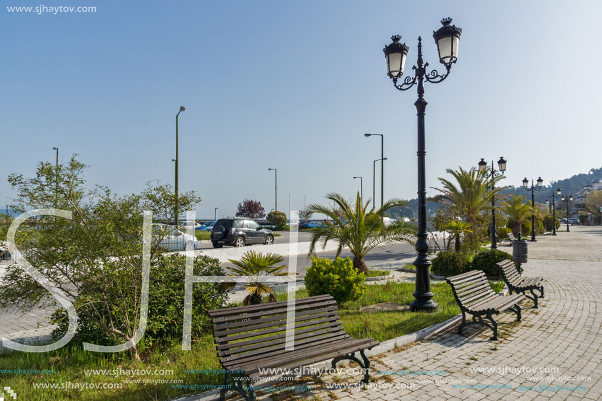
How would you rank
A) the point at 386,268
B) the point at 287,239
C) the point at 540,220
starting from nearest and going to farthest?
the point at 386,268, the point at 287,239, the point at 540,220

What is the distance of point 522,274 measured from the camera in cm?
1267

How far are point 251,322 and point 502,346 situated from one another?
3.81m

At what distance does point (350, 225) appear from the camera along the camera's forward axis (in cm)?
1193

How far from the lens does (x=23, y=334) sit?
612 centimetres

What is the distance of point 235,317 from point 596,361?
4576 mm

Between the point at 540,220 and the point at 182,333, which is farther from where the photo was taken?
the point at 540,220

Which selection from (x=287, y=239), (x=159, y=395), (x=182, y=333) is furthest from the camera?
(x=287, y=239)

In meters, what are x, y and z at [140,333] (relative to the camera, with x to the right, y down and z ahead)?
(-2.07, 1.71, 4.94)

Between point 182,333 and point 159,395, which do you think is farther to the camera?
point 182,333

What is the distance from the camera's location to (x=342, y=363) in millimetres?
4762

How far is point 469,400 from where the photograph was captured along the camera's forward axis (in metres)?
3.82

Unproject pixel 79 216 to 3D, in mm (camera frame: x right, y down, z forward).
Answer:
(-2612, 186, 4523)

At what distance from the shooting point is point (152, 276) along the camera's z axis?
5.21m

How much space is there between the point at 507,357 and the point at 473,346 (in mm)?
550

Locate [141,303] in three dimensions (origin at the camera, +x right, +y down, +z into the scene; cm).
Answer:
(-208, 134, 499)

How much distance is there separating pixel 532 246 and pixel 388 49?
23.1 metres

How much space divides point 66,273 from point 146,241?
0.93 meters

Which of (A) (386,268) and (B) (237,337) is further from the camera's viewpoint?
(A) (386,268)

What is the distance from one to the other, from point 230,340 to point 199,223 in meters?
53.8

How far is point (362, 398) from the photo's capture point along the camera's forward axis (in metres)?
3.88

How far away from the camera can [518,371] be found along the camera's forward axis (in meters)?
4.52

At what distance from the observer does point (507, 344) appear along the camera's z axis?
18.2 ft
